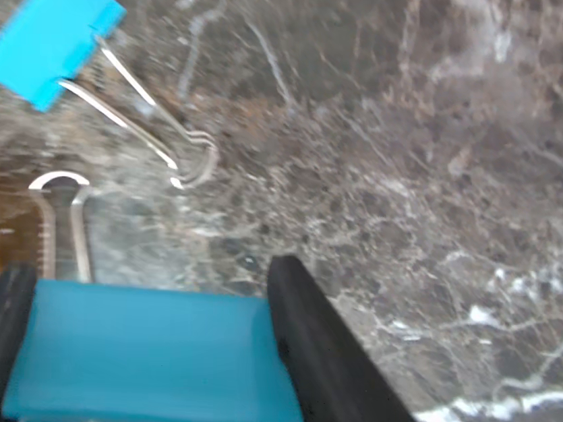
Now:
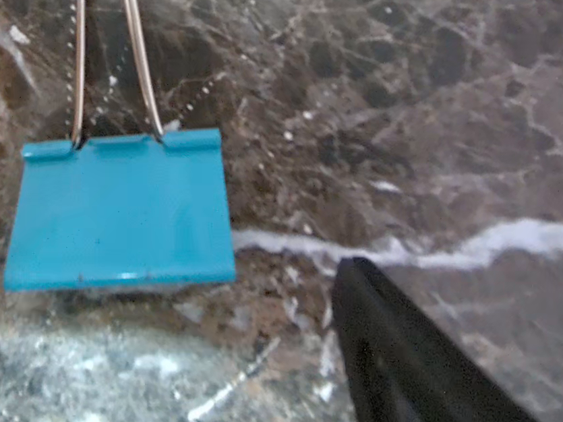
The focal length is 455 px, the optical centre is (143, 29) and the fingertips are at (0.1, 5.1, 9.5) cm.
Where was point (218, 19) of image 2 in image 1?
[140, 266]
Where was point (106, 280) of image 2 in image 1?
out of view
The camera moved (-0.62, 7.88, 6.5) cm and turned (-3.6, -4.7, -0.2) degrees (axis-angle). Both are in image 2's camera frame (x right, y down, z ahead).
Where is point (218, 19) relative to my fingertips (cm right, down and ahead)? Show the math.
In image 1: (140, 266)
Lens distortion: small, but non-square pixels can throw off triangulation
Estimated depth ≈ 11.9 cm
Right of the camera = (x - centre x) * depth / focal length = (218 - 143) * 11.9 / 455 = 2.0 cm
Down from the camera = (y - centre y) * depth / focal length = (19 - 29) * 11.9 / 455 = -0.3 cm
From the fingertips = (right, down, depth) - fingertips = (2.0, -0.3, 11.9) - (0.1, 5.1, 9.5) = (1.9, -5.4, 2.4) cm
Between the fingers? no
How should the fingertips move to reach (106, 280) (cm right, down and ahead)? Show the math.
In image 1: out of view, so can't triangulate
Estimated depth ≈ 9.6 cm
Right of the camera ≈ -0.8 cm
Down from the camera ≈ 5.0 cm
From the fingertips = (right, down, depth) - fingertips = (-0.8, 5.0, 9.6) - (0.1, 5.1, 9.5) = (-0.9, -0.1, 0.1) cm
Between the fingers? yes
